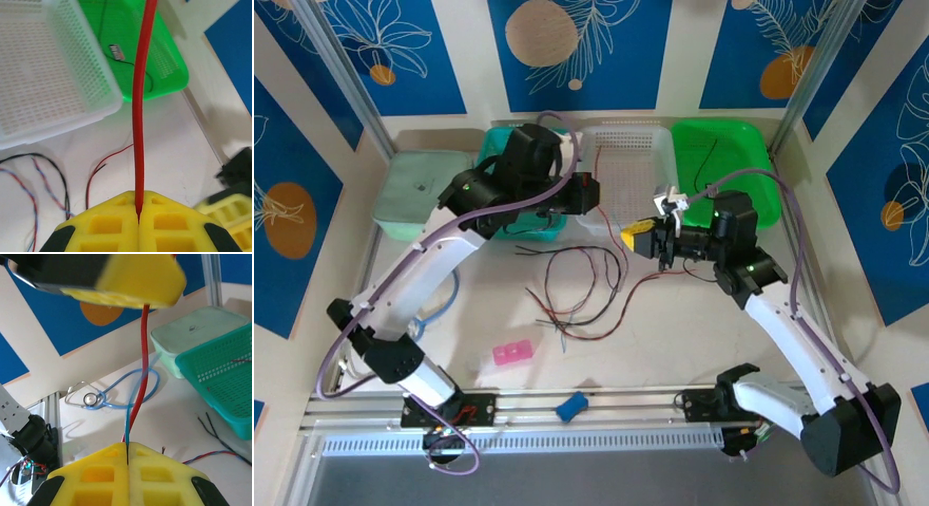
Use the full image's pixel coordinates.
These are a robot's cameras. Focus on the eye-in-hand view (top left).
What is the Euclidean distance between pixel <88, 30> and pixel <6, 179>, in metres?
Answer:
roughly 0.340 metres
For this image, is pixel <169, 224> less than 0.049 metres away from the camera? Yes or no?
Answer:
no
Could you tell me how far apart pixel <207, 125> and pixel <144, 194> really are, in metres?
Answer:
roughly 0.705 metres
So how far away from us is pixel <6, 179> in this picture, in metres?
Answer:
roughly 0.382 metres
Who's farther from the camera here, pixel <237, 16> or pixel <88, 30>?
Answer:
pixel <237, 16>
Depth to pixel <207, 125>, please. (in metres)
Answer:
roughly 0.729 metres
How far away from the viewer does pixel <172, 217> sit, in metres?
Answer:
roughly 0.071 metres
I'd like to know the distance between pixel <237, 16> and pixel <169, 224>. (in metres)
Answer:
roughly 0.656 metres
